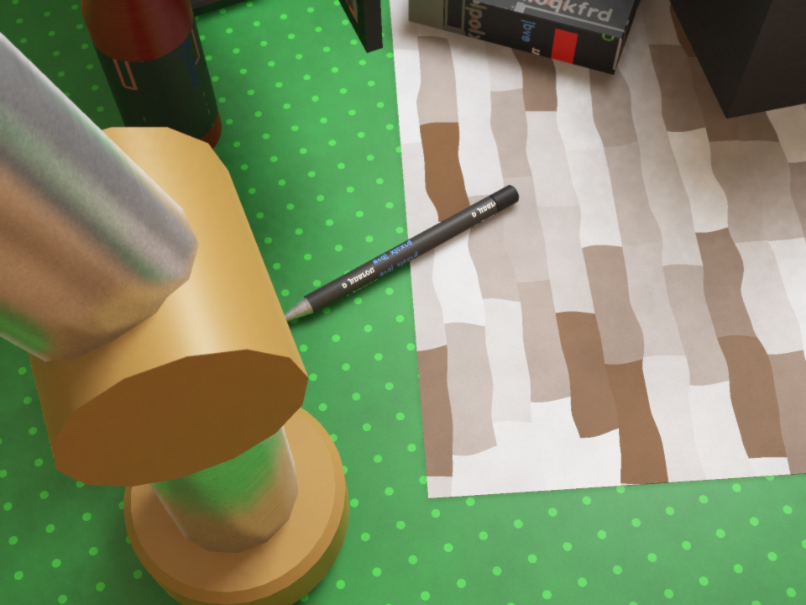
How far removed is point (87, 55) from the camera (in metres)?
0.62

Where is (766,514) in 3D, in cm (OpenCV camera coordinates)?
(16.4, 9.6, 47.3)

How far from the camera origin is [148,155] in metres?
0.30

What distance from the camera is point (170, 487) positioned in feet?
1.20

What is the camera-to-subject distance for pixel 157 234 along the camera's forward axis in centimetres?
26.3

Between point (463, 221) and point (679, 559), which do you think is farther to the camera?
point (463, 221)

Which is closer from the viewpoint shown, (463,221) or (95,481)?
(95,481)

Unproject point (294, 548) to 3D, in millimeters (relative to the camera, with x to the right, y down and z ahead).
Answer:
(-45, 101, 434)

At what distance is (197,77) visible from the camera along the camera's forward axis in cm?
53.4

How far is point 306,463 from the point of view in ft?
1.48

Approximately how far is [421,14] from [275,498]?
32.4 cm

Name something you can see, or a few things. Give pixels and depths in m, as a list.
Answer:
- pen (404,253): 0.533 m

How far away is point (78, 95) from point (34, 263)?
1.316ft

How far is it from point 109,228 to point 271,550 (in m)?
0.23

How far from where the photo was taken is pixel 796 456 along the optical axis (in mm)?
486

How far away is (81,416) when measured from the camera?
267mm

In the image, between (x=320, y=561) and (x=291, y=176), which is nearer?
(x=320, y=561)

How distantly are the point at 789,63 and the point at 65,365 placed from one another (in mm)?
430
